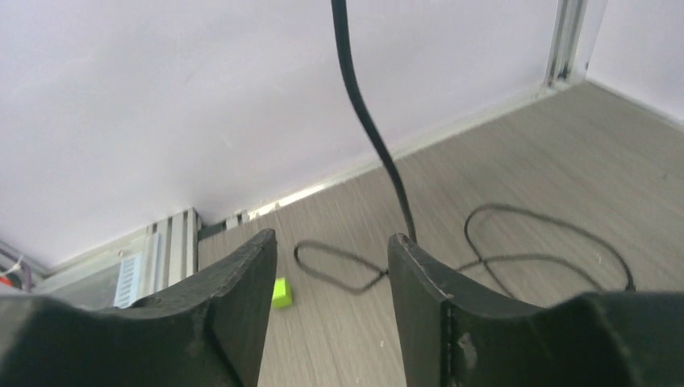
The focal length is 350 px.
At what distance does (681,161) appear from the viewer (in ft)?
1.434

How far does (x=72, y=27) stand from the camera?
41.2 cm

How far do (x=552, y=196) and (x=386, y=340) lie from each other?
0.937 ft

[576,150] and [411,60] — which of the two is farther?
[411,60]

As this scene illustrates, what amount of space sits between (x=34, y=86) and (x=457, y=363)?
580mm

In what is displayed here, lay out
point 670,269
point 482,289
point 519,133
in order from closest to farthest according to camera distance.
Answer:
point 482,289 < point 670,269 < point 519,133

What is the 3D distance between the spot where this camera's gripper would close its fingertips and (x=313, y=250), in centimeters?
35.4

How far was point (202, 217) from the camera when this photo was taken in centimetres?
65.2

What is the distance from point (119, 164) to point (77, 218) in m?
0.134

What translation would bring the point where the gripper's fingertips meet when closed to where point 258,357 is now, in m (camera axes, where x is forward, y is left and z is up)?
(-0.030, 0.024, -0.037)

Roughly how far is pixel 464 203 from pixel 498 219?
0.167ft

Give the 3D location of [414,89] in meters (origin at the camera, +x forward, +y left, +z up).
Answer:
(0.605, -0.133, 0.187)

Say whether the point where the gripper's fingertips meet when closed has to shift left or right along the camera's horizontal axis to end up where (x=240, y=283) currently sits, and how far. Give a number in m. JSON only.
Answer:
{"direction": "left", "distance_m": 0.024}

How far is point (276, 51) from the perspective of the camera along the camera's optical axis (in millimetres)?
497

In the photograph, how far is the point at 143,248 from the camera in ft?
1.942

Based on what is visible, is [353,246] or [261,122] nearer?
[353,246]

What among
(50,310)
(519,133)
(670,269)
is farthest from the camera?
(519,133)

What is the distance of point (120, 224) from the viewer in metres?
0.610

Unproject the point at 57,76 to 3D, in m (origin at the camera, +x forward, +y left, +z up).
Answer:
(0.439, 0.357, 0.155)

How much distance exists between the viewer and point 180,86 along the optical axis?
492 millimetres

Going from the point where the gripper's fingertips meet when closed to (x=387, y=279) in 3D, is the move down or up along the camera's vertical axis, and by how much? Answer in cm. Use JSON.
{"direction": "down", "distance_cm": 8.4}

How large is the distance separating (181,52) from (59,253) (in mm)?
433

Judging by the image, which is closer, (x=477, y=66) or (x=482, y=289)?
(x=482, y=289)

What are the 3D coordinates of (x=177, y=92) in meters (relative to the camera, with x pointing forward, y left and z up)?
(0.495, 0.228, 0.151)

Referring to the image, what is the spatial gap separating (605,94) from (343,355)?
56.9cm

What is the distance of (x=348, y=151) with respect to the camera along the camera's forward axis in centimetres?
65.1

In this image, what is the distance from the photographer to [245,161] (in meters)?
0.604
